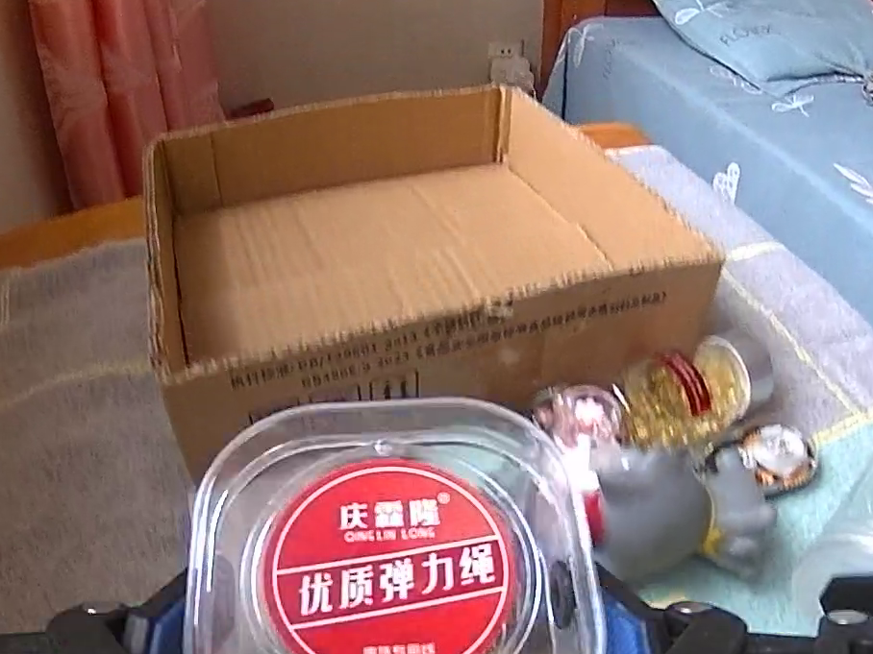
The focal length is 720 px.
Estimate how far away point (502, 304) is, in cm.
27.9
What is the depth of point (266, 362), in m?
0.258
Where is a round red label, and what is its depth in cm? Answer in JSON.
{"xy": [388, 569], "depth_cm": 11.9}
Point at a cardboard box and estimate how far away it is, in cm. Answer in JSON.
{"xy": [399, 243], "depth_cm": 42.6}
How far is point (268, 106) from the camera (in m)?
1.372
